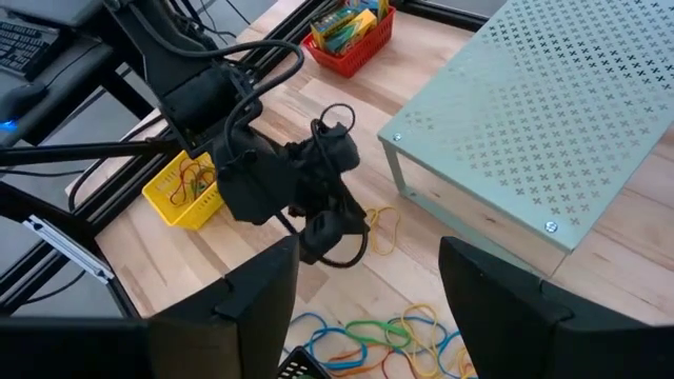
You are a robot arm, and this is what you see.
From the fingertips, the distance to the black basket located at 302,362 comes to 32.1 centimeters.
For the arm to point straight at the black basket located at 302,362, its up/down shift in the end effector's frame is 25.4 centimeters down.
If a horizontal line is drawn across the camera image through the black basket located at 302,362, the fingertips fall above it.
